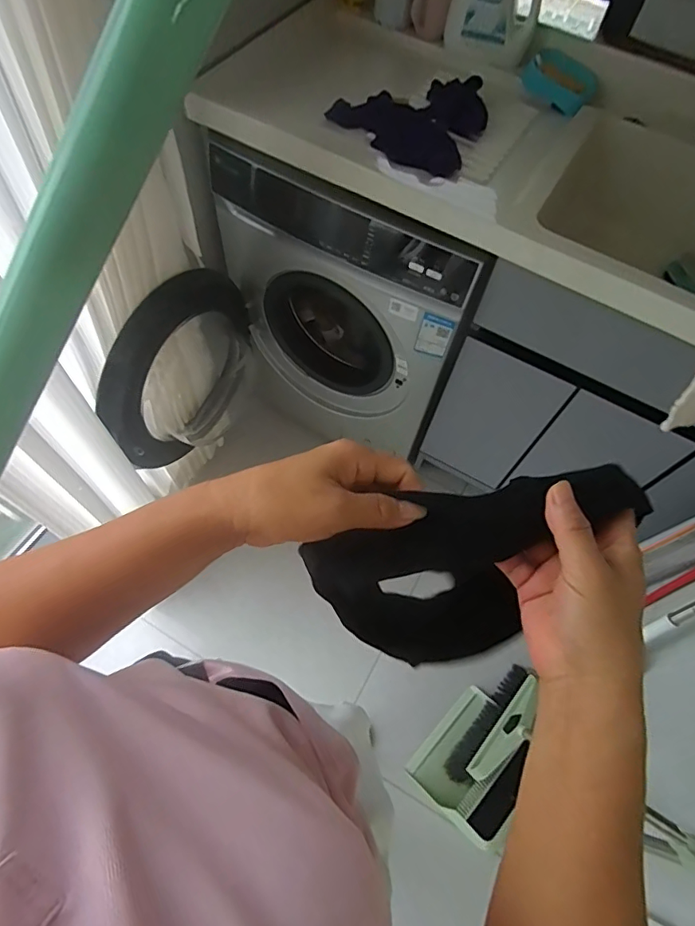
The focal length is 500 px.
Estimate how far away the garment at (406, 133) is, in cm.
95.6
